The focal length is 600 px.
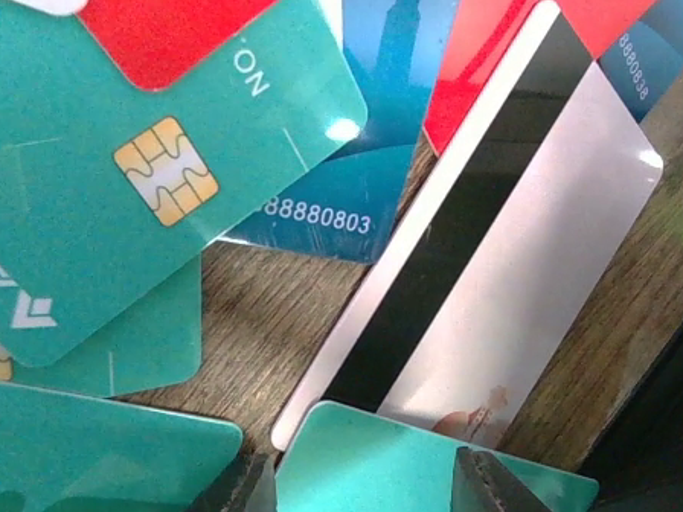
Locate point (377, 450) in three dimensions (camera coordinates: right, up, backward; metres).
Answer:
(0.006, -0.035, -0.106)

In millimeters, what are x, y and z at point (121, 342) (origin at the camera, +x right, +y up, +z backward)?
(-28, -11, -77)

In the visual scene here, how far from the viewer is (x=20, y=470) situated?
74 millimetres

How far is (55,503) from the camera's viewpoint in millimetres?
78

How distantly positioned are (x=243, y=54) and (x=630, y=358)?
0.411 ft

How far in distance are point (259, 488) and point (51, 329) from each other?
3.6 centimetres

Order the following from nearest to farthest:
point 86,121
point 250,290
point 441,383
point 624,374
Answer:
point 86,121
point 250,290
point 441,383
point 624,374

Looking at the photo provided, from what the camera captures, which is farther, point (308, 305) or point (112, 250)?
point (308, 305)

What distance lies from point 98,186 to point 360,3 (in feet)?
0.134

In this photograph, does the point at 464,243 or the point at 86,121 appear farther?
the point at 464,243

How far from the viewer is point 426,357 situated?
0.107m

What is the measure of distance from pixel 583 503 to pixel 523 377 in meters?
0.044

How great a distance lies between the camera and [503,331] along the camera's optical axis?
0.117 meters

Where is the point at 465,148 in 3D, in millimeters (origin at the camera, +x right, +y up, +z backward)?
(20, 18, -97)

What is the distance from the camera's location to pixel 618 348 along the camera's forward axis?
0.144 m

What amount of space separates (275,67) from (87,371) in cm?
4.5

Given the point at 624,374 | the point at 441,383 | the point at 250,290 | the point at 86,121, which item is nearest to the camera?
the point at 86,121

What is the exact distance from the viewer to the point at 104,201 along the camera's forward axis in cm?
6.9

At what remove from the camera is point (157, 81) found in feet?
0.223

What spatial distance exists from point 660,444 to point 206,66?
0.559ft

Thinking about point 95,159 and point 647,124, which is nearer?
point 95,159

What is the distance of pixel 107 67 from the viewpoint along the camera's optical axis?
0.065m

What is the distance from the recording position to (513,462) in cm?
12.7
